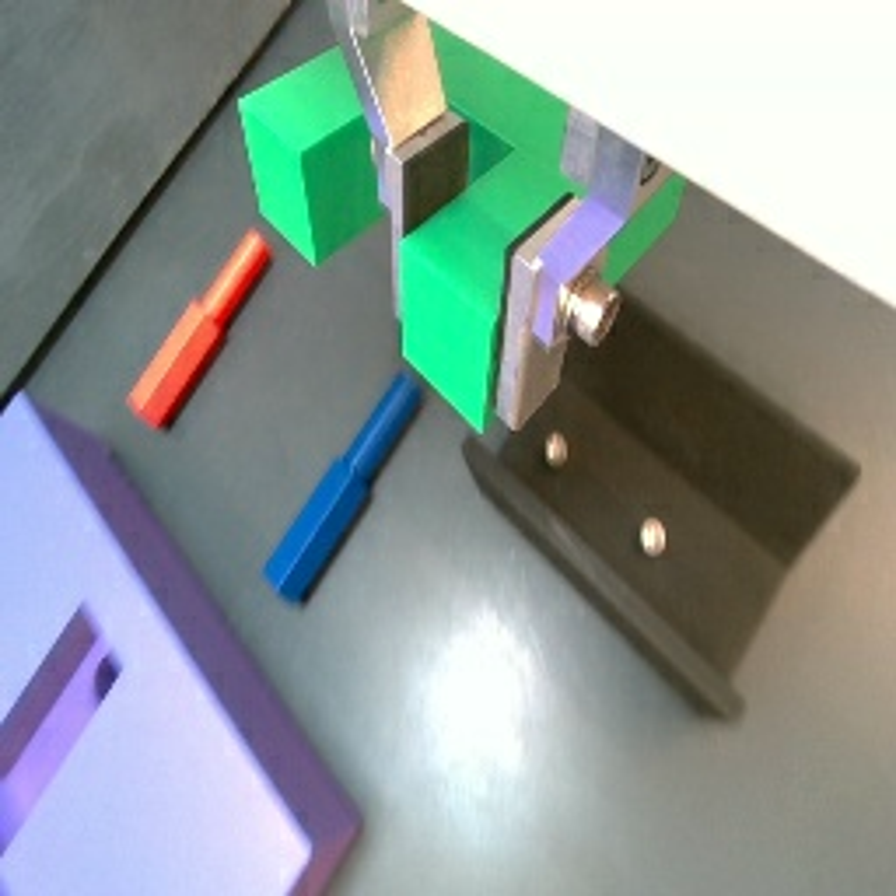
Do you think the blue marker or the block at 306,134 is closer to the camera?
The closer one is the block.
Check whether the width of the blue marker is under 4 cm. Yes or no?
yes
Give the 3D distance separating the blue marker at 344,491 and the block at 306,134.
Estimated: 13.0 cm.
